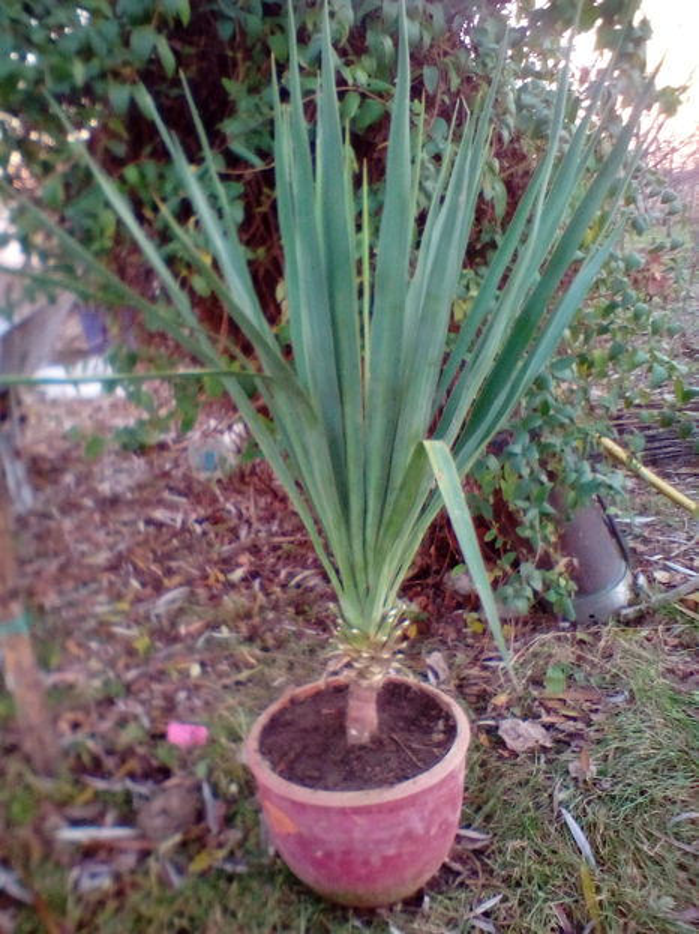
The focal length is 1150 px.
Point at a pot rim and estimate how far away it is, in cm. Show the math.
Location: (354, 795)
Edge pixels: (243, 759), (468, 744)
Span in pixels = √((468 − 243)² + (759 − 744)²) = 225 px
True span ≈ 29.7 cm
Distance from the camera = focal length × true span / span in pixels = 1150 × 29.7 / 225 = 151.8 cm
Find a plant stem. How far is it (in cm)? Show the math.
Location: (362, 712)
Edge pixels: (357, 745), (365, 682)
Span in pixels = √((365 − 357)² + (745 − 682)²) = 64 px
True span ≈ 8.8 cm
Distance from the camera = focal length × true span / span in pixels = 1150 × 8.8 / 64 = 158.1 cm
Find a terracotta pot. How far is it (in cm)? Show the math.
Location: (365, 822)
Edge pixels: (266, 819), (458, 819)
Span in pixels = 458 − 266 = 192 px
True span ≈ 25.4 cm
Distance from the camera = focal length × true span / span in pixels = 1150 × 25.4 / 192 = 152.1 cm
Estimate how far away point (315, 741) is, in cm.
161.1
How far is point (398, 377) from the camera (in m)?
1.41
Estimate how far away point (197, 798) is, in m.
1.73
